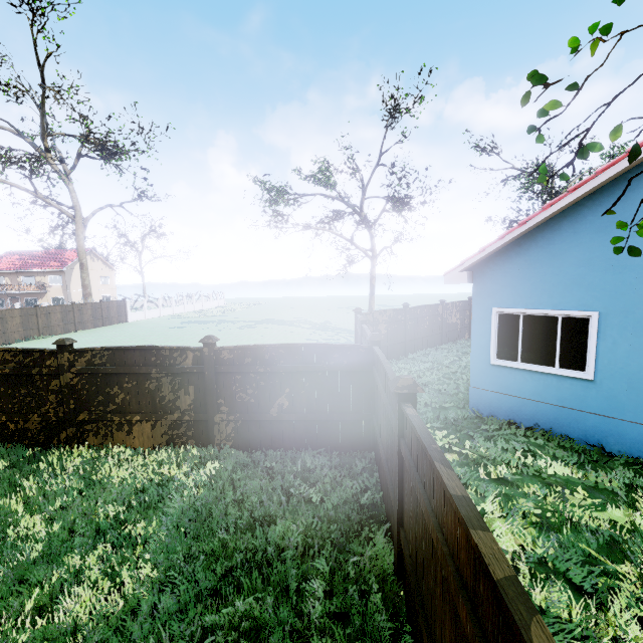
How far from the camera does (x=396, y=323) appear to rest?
571 inches

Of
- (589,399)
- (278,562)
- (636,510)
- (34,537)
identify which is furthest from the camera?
(589,399)

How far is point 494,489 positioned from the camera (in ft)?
18.2

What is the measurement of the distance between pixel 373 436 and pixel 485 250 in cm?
504

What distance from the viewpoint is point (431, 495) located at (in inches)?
91.8

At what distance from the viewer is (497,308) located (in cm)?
781

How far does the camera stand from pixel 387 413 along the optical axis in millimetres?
4582

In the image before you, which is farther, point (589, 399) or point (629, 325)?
point (589, 399)

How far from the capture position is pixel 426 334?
16234mm

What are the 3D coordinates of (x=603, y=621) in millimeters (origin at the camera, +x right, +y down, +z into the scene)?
(2726, 2900, 3109)

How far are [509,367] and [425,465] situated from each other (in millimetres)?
6462

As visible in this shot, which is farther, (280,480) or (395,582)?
(280,480)

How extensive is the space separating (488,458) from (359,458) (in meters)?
2.62

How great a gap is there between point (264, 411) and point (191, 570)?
121 inches

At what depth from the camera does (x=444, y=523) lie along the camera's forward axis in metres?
2.04

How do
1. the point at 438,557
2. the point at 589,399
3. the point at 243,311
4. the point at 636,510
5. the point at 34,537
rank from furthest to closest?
1. the point at 243,311
2. the point at 589,399
3. the point at 636,510
4. the point at 34,537
5. the point at 438,557

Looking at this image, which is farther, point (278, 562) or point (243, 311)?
point (243, 311)

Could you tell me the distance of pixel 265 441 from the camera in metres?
6.77

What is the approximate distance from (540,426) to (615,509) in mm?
2464

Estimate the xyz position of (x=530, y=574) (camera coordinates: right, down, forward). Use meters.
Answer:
(2.59, 3.12, 3.97)

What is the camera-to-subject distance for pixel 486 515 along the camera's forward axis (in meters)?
4.81

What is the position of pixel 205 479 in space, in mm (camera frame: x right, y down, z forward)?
(-2129, 2903, 5898)

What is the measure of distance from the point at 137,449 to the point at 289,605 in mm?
4885
